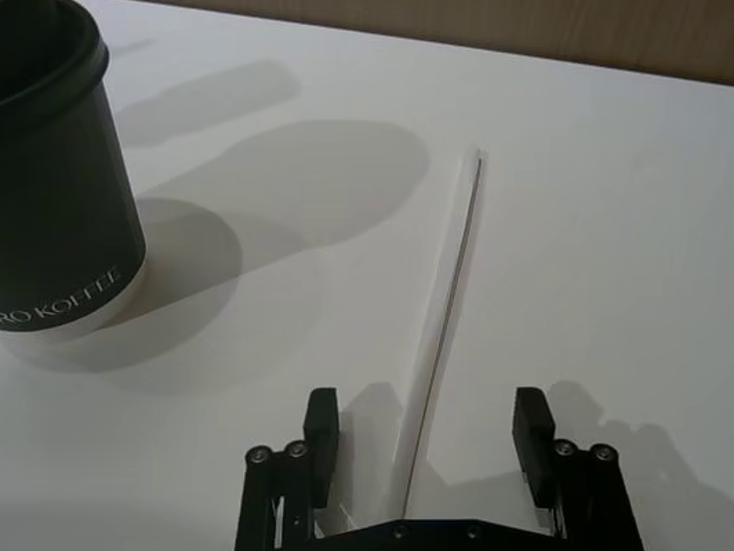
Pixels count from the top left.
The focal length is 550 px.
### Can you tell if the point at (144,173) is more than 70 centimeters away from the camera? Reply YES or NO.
NO.

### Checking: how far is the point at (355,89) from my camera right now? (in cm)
33

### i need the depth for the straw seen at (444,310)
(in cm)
22

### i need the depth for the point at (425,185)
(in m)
0.27

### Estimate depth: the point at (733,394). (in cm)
19

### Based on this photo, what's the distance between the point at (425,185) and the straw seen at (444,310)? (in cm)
8

